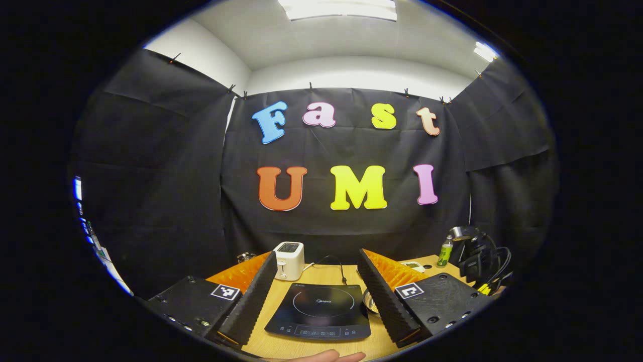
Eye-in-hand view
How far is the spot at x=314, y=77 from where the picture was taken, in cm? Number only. 154.2
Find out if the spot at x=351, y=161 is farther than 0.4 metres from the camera Yes
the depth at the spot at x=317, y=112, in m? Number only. 1.024
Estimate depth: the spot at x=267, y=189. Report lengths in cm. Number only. 92.0
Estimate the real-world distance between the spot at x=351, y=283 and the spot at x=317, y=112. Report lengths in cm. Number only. 115.9
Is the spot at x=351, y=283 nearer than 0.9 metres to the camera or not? Yes
